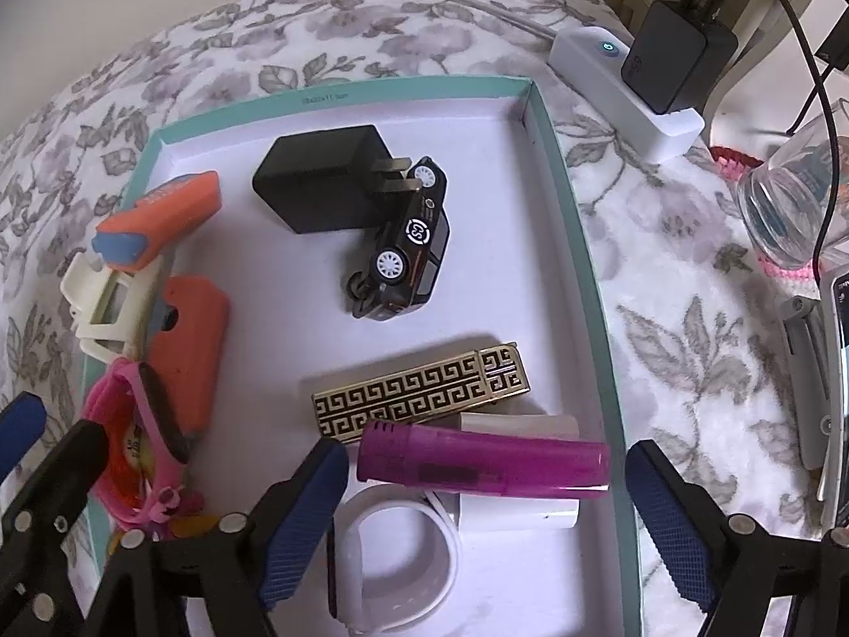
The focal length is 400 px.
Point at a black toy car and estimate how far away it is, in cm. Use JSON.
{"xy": [406, 261], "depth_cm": 13.9}
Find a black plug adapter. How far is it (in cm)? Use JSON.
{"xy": [677, 58], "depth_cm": 15.2}
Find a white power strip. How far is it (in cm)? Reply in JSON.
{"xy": [588, 58], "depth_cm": 20.4}
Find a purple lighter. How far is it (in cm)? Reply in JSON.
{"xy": [410, 455], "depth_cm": 11.0}
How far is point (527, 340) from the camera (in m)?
0.17
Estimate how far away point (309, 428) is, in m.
0.14
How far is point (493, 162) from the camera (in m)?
0.20
